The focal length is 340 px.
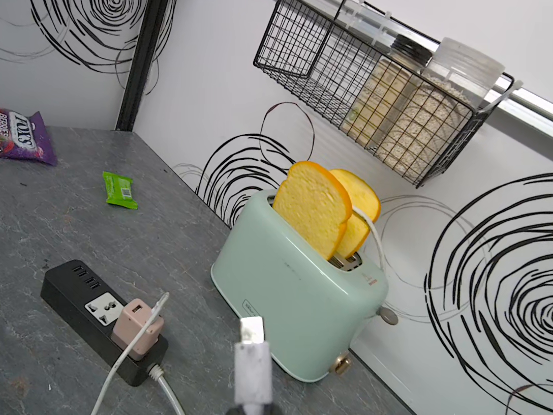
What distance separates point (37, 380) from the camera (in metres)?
0.304

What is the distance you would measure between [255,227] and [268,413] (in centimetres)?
38.0

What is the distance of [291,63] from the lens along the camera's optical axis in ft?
1.929

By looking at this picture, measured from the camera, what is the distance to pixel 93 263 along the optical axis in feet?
1.475

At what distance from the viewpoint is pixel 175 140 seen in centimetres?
80.5

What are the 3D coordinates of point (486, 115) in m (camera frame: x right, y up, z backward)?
(0.267, 0.109, -0.465)

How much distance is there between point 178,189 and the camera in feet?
2.348

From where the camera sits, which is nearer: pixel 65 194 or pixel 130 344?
pixel 130 344

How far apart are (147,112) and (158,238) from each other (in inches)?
16.19

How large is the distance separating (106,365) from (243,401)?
33.7 centimetres

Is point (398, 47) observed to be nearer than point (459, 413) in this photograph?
Yes

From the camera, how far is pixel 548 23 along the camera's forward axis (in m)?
0.446

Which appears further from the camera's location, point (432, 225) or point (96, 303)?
point (432, 225)

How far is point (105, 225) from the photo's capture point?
0.521 metres

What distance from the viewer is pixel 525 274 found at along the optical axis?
48.8 centimetres

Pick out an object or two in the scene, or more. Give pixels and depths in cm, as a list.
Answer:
- white charging plug [251,359]: 9.1 cm

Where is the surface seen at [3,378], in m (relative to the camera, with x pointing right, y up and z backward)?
(-0.255, -0.148, -0.292)

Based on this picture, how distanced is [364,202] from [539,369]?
328 millimetres
